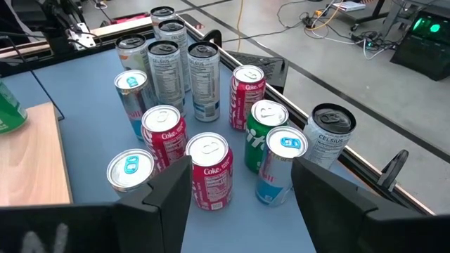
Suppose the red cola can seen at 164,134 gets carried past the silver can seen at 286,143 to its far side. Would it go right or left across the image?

right

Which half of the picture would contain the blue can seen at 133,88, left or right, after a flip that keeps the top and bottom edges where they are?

right

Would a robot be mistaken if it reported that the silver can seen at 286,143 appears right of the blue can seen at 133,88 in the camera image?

no

